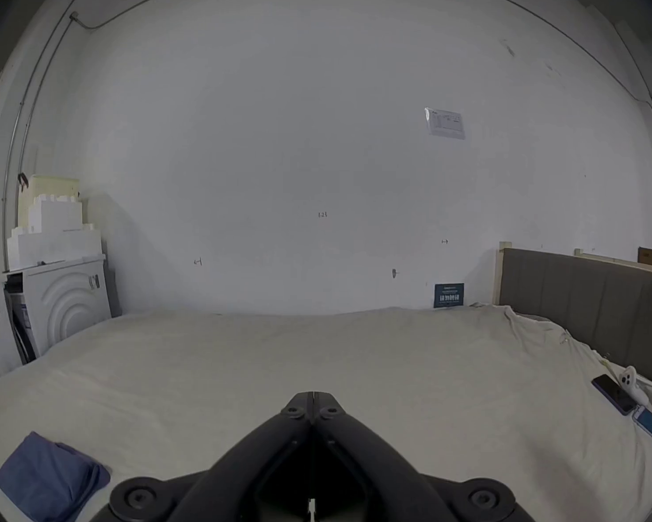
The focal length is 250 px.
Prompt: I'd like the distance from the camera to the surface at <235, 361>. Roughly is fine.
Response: 25 in.

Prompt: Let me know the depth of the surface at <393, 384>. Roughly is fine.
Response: 21 in.

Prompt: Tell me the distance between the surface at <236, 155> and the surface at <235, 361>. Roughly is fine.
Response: 38 in.

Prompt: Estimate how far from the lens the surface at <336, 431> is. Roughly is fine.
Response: 3 in.

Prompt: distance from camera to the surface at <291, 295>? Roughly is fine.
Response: 47 in.

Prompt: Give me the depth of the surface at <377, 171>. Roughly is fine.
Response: 45 in.

